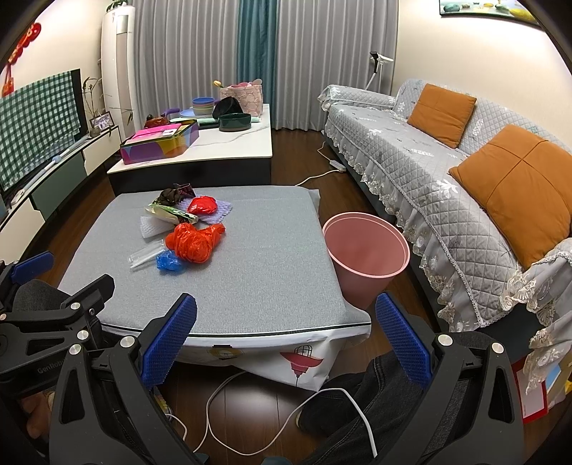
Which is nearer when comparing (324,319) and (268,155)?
(324,319)

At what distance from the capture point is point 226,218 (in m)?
0.54

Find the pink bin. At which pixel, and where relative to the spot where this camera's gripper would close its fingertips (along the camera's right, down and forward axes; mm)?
(365, 250), offset (260, 15, 561)

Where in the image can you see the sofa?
(429,161)

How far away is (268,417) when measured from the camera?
0.43 m

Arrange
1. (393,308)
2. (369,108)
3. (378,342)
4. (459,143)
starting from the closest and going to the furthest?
1. (393,308)
2. (378,342)
3. (459,143)
4. (369,108)

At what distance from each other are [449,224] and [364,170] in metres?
0.61

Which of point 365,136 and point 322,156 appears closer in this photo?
point 365,136

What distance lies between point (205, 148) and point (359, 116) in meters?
1.06

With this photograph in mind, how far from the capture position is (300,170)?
4.775 feet

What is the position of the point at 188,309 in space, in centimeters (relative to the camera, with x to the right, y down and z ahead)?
(-5.1, 3.9, 10.2)

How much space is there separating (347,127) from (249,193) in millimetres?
1000

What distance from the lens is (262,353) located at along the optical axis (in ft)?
1.09

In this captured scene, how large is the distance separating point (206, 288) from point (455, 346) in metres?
0.39

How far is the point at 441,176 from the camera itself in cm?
58.6

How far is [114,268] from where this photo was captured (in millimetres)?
388

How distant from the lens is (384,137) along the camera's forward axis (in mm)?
883

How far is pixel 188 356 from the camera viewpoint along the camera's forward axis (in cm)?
33.4

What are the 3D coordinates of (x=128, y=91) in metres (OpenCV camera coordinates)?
(-1.503, -1.370, 1.344)
